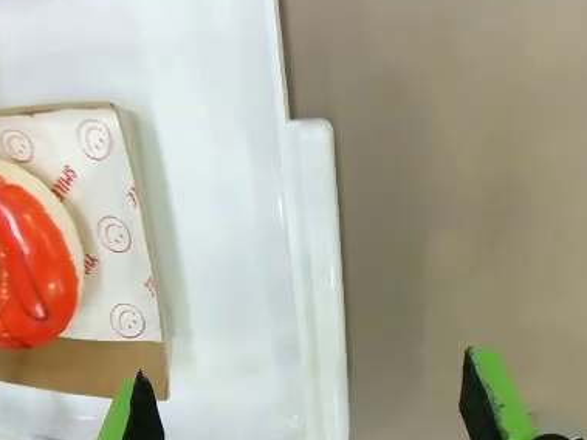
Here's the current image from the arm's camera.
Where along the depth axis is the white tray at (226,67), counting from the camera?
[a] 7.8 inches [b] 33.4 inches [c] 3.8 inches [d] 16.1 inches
[a]
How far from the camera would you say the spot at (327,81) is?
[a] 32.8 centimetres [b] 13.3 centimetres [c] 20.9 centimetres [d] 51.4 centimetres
[c]
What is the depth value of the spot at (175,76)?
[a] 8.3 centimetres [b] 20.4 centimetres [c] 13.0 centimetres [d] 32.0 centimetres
[b]
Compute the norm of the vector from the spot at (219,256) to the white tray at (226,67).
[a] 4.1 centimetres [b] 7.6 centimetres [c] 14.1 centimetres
[b]
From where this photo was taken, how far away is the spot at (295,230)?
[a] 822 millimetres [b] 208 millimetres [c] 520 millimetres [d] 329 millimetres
[b]
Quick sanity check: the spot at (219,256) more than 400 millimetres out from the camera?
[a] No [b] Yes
[a]
